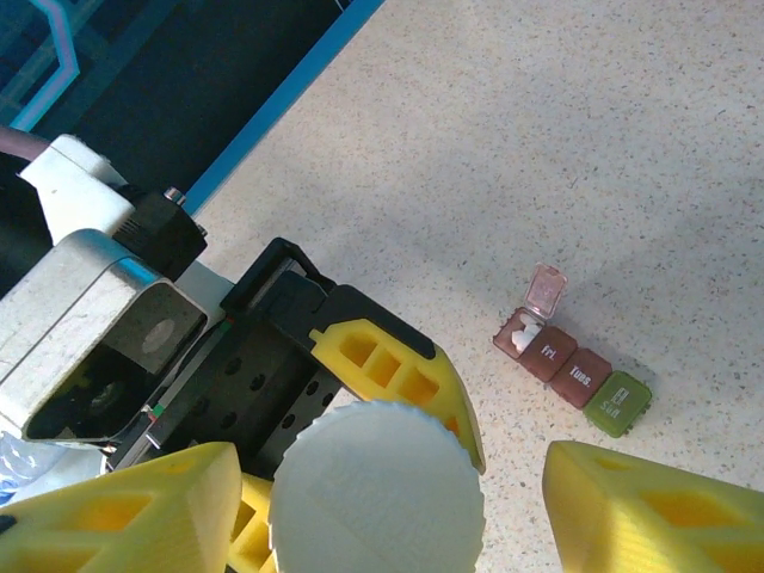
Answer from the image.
Does the pill strip fail to be farther from the camera than the ribbed cap at [376, 494]?
a. yes b. no
Answer: b
If this photo were mirrored by mistake, on which side of the ribbed cap at [376, 494] would the pill strip appear, right or left?
a. right b. left
Answer: b
In this frame rotated by 180 degrees, is the pill strip to the left or right of the ribbed cap at [376, 494]?
a. right b. left
Answer: b
Pulled directly away from the camera, would the ribbed cap at [376, 494] lead the way ahead of the pill strip?
a. no b. yes
Answer: a
